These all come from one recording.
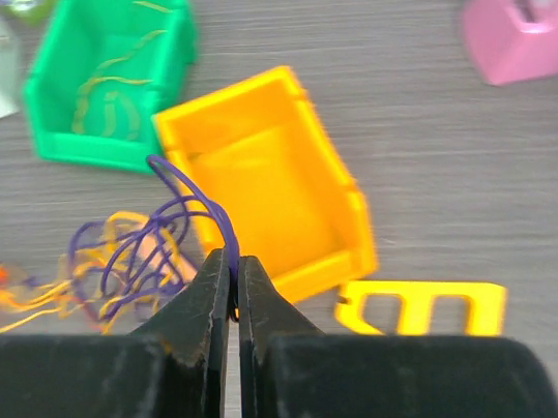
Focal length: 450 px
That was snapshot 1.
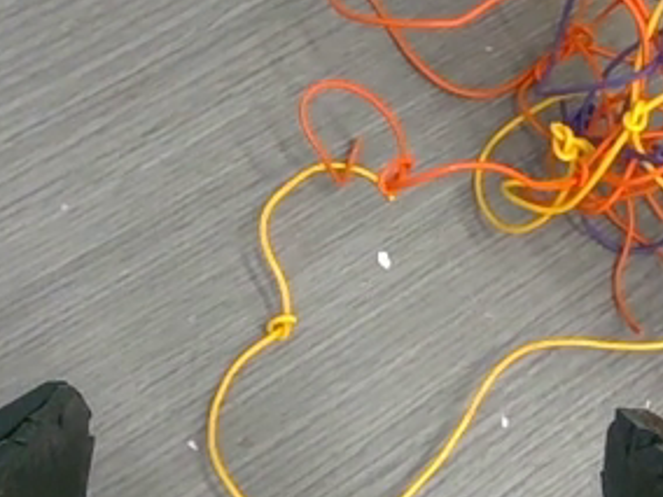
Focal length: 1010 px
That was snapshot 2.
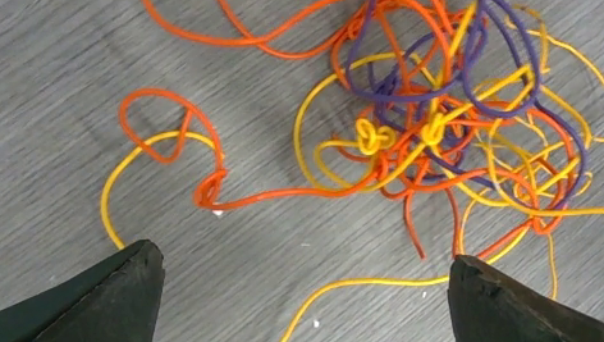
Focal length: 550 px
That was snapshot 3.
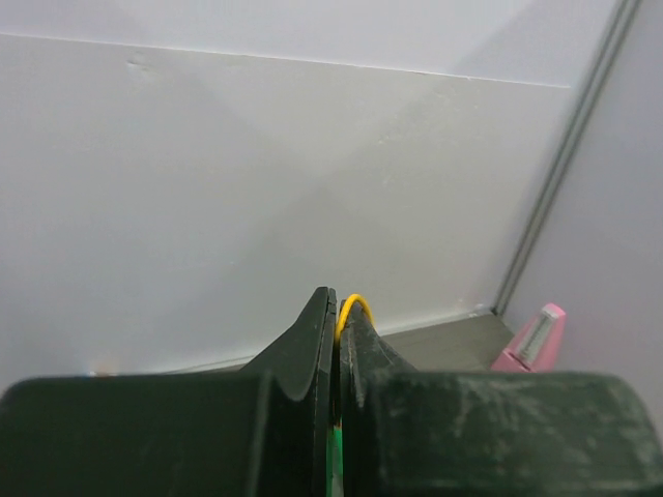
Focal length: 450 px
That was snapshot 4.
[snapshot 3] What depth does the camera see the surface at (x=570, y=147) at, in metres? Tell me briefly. Depth: 0.24 m.
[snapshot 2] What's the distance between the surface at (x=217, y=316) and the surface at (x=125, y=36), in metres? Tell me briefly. ~0.09 m
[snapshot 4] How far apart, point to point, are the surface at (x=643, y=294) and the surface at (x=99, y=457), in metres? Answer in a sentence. My estimate is 1.02 m.
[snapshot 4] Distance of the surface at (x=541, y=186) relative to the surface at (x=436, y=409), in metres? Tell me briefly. About 1.09 m apart.
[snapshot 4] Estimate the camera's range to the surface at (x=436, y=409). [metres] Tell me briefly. Depth: 0.03 m.
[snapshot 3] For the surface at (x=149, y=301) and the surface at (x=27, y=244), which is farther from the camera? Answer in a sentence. The surface at (x=27, y=244), it's more distant.
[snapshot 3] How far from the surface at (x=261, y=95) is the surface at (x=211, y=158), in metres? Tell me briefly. Close to 0.03 m.
